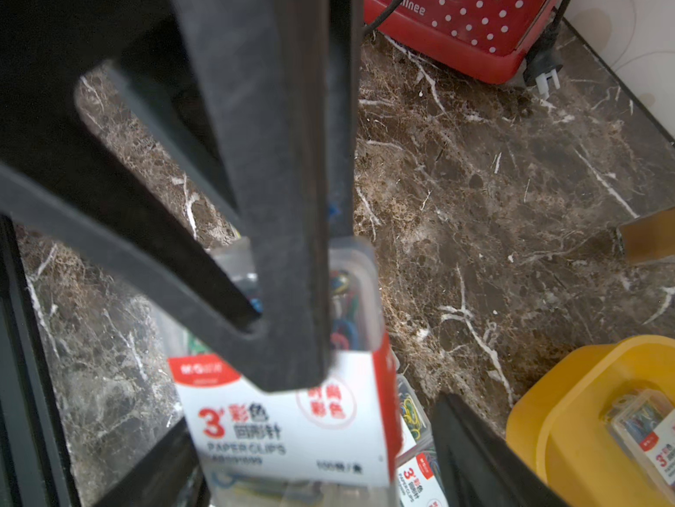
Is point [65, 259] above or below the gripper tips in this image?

above

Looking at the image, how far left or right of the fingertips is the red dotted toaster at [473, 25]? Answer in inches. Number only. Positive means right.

5.9

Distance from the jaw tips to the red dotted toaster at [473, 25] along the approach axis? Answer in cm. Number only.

30.8

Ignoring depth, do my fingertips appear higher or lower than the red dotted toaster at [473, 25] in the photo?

lower

